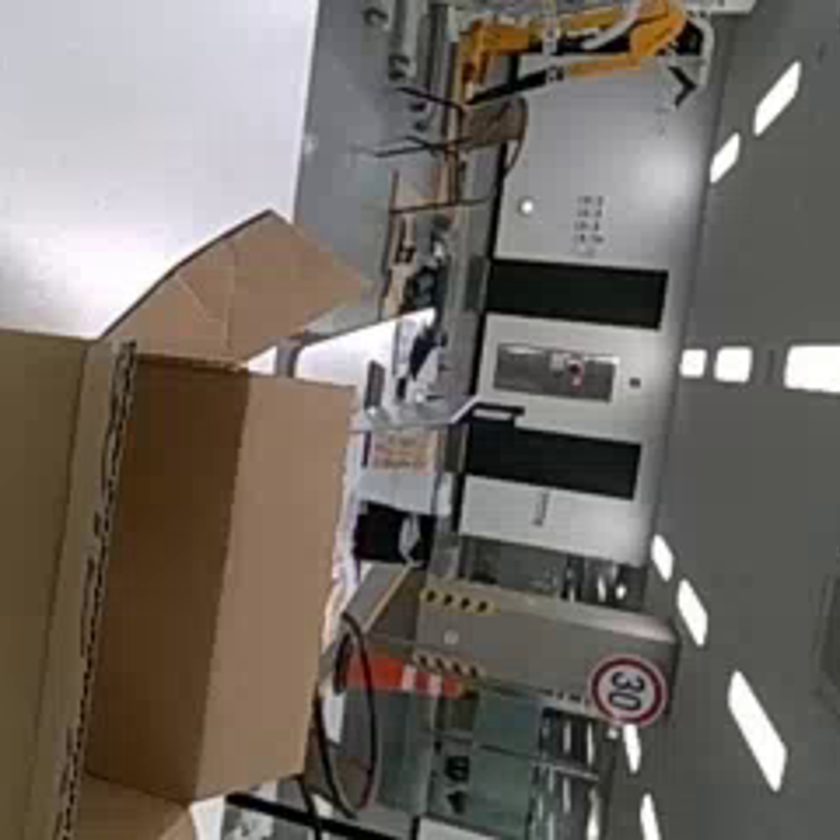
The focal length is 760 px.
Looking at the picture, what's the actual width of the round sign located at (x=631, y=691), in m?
around 0.433 m

